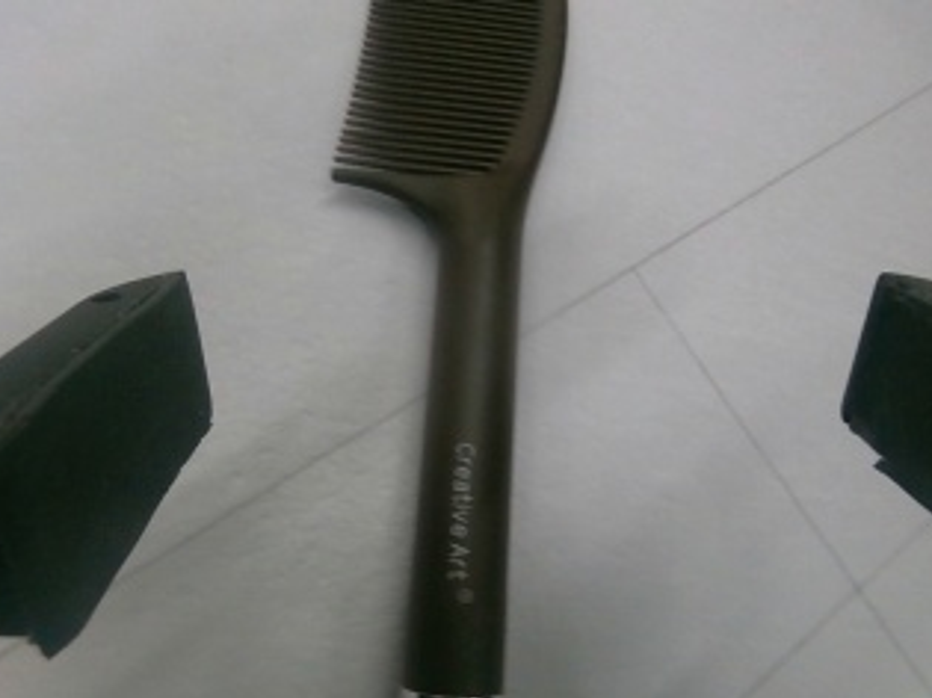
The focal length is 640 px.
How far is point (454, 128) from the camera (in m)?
0.155
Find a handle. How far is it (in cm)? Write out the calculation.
Location: (457, 628)
Opposite edges: (423, 455), (509, 460)
Apparent size = √((509 − 423)² + (460 − 455)²) = 86 px
Physical size ≈ 1.7 cm
Depth = focal length × physical size ÷ apparent size = 640 × 1.7 ÷ 86 = 12.7 cm
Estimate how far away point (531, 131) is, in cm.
15.8
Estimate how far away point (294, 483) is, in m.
0.133
